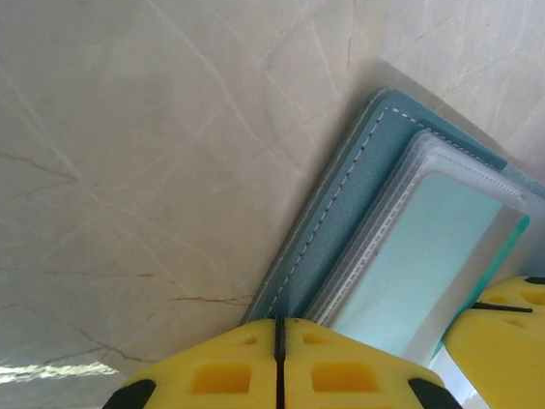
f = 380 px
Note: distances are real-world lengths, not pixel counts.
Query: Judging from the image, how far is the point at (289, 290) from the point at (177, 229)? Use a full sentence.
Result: The point at (289, 290) and the point at (177, 229) are 3.0 cm apart.
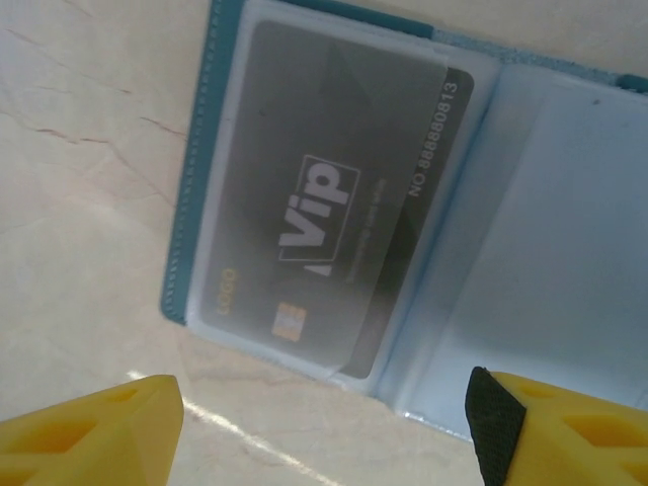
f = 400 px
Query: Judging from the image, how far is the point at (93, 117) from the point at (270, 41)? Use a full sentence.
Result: The point at (93, 117) and the point at (270, 41) are 6.8 cm apart.
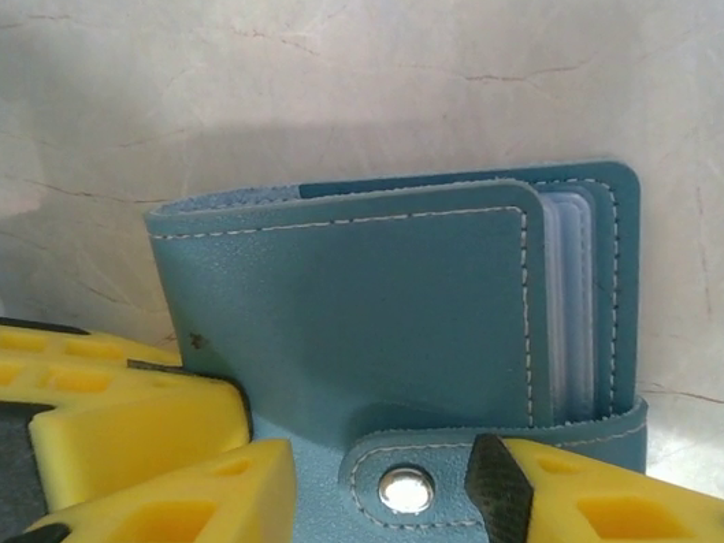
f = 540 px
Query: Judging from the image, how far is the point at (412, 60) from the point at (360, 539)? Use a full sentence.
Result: The point at (412, 60) and the point at (360, 539) are 8.7 cm apart.
